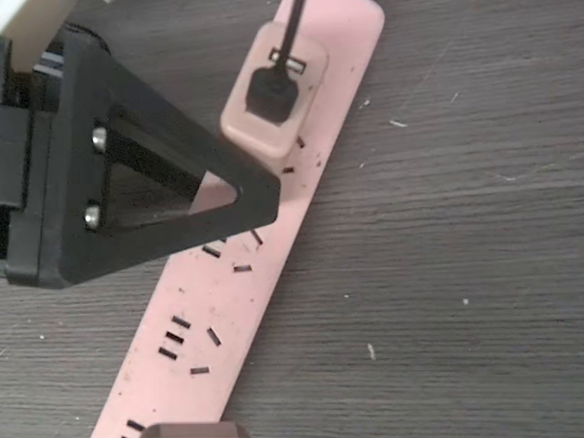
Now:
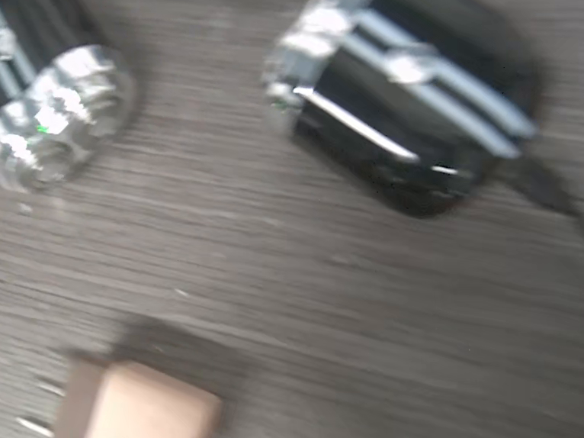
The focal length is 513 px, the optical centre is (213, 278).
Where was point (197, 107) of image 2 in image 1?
out of view
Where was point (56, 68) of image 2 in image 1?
out of view
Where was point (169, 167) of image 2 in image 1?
out of view
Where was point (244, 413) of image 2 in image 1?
out of view
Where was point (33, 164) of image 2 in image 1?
out of view
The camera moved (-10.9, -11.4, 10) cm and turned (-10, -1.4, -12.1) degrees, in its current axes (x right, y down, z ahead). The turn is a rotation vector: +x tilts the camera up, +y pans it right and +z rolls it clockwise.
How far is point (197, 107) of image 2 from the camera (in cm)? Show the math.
Match in image 1: out of view, so can't triangulate
Depth ≈ 18.0 cm
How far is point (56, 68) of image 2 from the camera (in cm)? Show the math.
Match in image 1: out of view, so can't triangulate
Depth ≈ 15.5 cm
